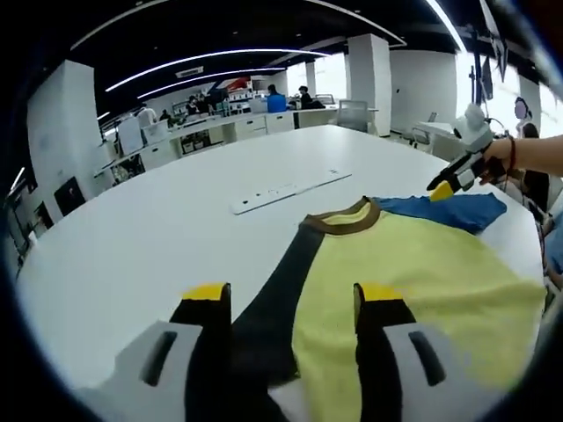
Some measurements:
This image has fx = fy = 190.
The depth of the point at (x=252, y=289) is 0.19m.
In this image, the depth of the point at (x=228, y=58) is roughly 4.06m.
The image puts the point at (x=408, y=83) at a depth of 3.20m.
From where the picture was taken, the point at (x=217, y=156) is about 0.66m away.
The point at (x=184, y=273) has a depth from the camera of 0.21m.
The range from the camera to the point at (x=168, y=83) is 3.97m.
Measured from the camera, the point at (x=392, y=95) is 3.77m away.
